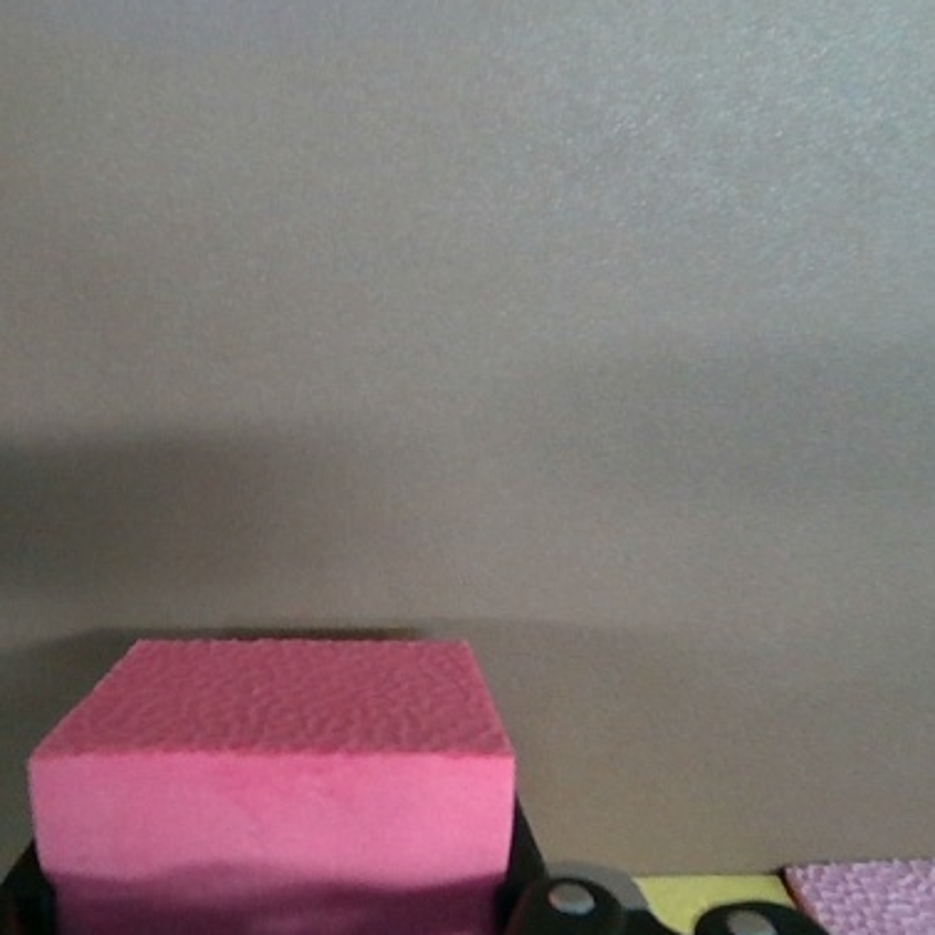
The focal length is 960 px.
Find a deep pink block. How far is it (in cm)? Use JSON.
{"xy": [270, 819], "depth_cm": 11.4}
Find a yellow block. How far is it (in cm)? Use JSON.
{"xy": [678, 896], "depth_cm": 19.7}
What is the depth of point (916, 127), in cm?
17.6
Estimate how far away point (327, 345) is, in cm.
19.0
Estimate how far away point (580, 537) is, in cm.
19.3
